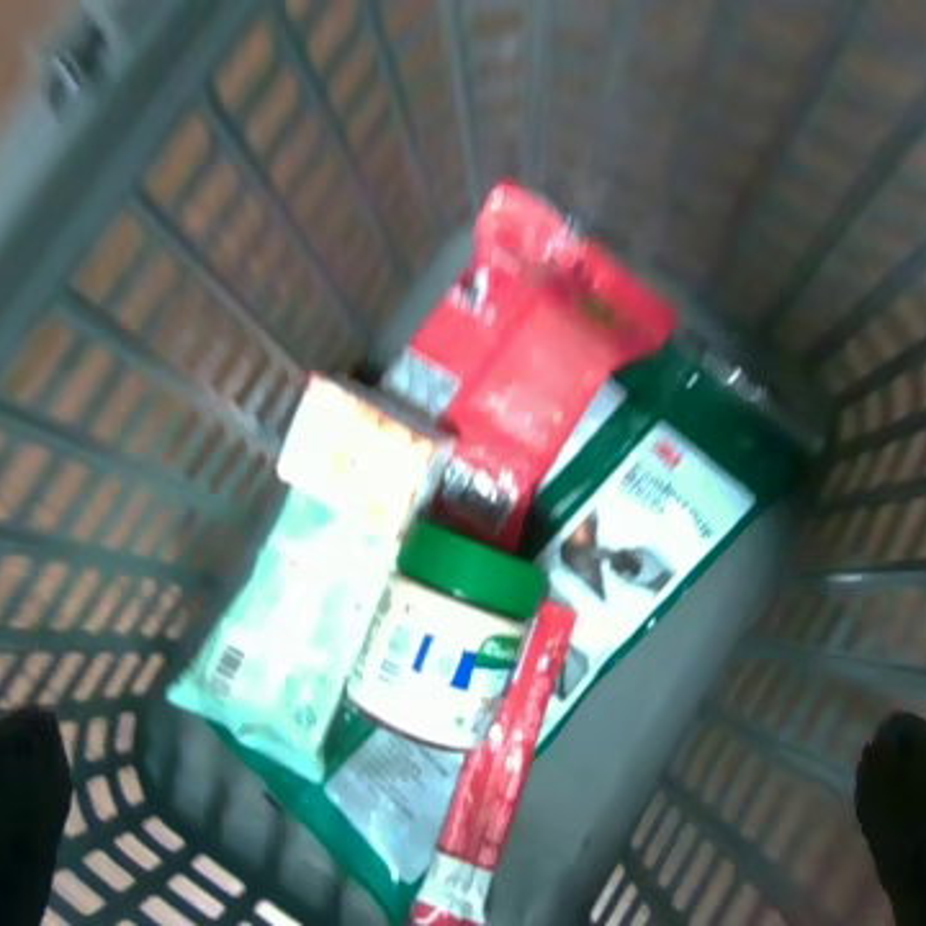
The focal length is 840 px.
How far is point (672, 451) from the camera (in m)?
0.41
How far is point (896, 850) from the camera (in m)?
0.09
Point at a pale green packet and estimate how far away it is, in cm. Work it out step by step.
Location: (263, 677)
Opposite edges: (241, 741), (365, 530)
Apparent size = √((365 - 241)² + (741 - 530)²) = 245 px
True size ≈ 11.3 cm
Depth = focal length × true size / apparent size = 840 × 11.3 / 245 = 38.7 cm
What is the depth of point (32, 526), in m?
0.27
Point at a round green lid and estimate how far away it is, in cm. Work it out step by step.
Location: (446, 562)
Opposite edges: (405, 545), (541, 600)
Apparent size = √((541 - 405)² + (600 - 545)²) = 147 px
True size ≈ 6.2 cm
Depth = focal length × true size / apparent size = 840 × 6.2 / 147 = 35.4 cm
